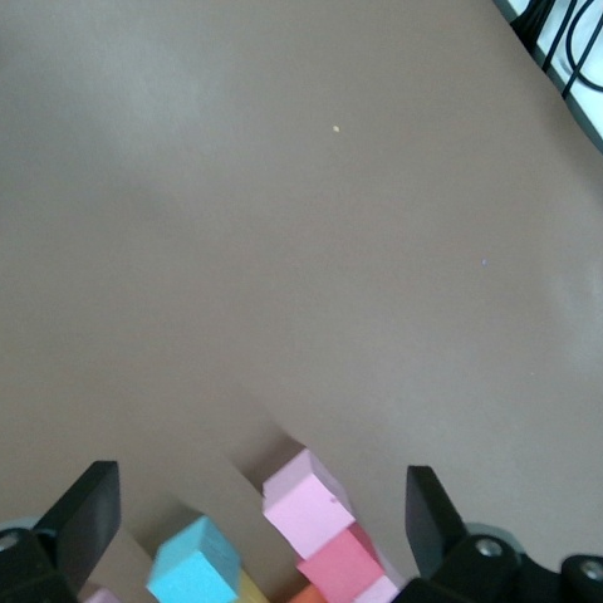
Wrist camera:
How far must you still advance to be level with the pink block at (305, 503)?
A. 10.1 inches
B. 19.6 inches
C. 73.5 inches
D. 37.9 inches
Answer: A
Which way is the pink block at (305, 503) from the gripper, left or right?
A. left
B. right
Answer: B
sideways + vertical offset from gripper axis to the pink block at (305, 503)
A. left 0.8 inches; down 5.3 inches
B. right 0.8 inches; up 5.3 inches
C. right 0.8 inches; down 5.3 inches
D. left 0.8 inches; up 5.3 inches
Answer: C
